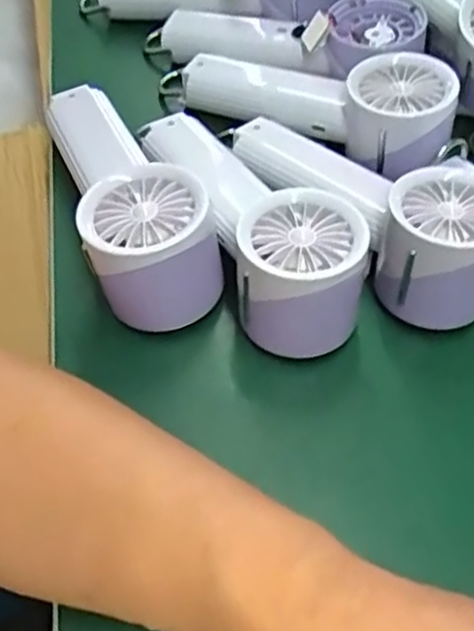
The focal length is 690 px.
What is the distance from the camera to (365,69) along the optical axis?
1.320ft

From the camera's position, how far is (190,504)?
0.240 m

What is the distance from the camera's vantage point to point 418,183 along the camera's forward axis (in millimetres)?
352

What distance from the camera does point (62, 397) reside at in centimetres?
27.6

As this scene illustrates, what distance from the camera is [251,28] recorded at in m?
0.464

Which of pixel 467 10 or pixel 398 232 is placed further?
pixel 467 10

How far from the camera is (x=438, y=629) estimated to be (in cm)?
21.2

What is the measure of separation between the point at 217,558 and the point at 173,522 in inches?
0.75

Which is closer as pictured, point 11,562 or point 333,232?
point 11,562

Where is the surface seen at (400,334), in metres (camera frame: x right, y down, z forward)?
(0.089, 0.010, 0.370)

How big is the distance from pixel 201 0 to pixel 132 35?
56mm

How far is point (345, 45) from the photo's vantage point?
424 mm

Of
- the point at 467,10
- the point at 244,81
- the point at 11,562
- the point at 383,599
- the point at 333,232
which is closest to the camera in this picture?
the point at 383,599

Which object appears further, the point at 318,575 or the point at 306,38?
the point at 306,38

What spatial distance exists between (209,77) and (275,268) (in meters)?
0.189

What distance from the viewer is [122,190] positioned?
0.346m

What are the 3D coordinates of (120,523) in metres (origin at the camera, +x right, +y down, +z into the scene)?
(-0.039, 0.070, 0.239)

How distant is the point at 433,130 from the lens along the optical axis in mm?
378

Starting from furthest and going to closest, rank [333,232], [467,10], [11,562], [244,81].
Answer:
[244,81] > [467,10] > [333,232] > [11,562]

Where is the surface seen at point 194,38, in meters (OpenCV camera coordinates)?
(-0.028, -0.187, 0.463)

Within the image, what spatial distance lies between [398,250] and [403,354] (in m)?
0.060

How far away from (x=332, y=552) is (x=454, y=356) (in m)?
0.165

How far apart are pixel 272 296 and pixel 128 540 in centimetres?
12.9
